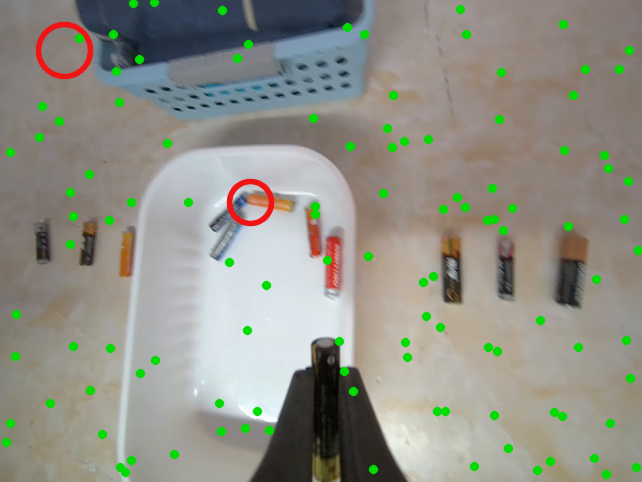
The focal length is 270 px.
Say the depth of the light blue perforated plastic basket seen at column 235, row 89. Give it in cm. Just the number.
23
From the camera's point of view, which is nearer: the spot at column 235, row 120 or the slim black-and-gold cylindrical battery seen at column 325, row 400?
slim black-and-gold cylindrical battery seen at column 325, row 400
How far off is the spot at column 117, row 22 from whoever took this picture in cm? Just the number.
19
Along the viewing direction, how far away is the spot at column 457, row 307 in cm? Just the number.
22
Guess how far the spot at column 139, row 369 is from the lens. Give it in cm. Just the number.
21
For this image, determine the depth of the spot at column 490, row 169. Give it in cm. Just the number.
22
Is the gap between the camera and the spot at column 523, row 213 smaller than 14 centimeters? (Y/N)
N
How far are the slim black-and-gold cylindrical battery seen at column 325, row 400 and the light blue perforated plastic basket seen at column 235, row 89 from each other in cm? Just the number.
23
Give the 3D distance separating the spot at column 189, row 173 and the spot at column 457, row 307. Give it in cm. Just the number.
24
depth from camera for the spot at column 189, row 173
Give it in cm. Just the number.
22
